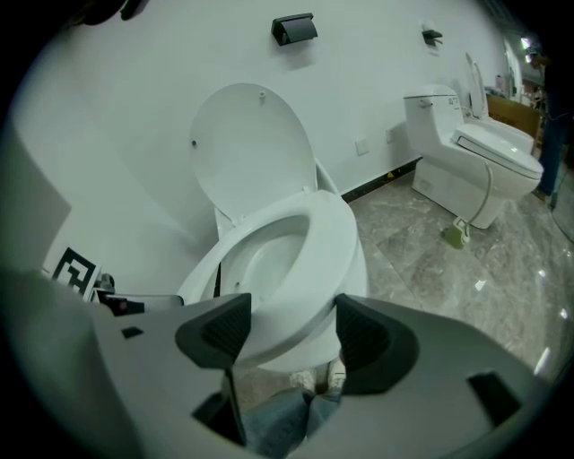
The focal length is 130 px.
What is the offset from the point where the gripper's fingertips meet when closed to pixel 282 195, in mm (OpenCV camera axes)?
(-24, -156, 316)

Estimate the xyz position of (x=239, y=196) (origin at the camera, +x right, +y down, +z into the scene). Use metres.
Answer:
(-0.174, -0.104, 0.424)

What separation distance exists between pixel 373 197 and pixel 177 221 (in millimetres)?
1353

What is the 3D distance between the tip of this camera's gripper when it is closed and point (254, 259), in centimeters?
34.6

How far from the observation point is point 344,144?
67.3cm

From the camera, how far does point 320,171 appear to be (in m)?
0.368

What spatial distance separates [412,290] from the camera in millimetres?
433

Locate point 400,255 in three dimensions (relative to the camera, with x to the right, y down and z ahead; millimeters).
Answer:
(528, 135, 549)

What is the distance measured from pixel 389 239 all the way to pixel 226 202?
779 mm

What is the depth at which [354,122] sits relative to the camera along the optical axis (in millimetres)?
598

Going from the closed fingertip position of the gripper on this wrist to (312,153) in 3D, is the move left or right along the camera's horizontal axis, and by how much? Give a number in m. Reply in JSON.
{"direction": "right", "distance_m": 0.064}

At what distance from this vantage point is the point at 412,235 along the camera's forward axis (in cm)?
57.6

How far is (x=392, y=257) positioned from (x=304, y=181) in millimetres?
559

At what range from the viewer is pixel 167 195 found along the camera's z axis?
627 mm

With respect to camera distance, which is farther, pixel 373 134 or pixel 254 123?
pixel 373 134

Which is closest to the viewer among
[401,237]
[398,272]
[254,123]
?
[254,123]

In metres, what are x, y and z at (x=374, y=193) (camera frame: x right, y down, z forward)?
(0.603, -0.256, 0.886)

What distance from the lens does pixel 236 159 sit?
36.7 cm

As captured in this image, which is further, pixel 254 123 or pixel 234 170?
pixel 234 170

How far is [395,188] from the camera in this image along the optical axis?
0.825 meters

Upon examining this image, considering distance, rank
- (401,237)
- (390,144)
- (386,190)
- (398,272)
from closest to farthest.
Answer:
(398,272)
(401,237)
(390,144)
(386,190)

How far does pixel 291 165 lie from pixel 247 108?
0.205 metres

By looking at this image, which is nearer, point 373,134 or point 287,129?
point 287,129

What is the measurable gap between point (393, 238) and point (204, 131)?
3.027 ft

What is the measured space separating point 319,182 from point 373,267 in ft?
1.614

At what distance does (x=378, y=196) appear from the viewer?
33.35 inches

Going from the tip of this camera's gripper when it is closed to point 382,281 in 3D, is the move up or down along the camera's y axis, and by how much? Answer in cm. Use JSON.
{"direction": "down", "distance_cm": 18.9}
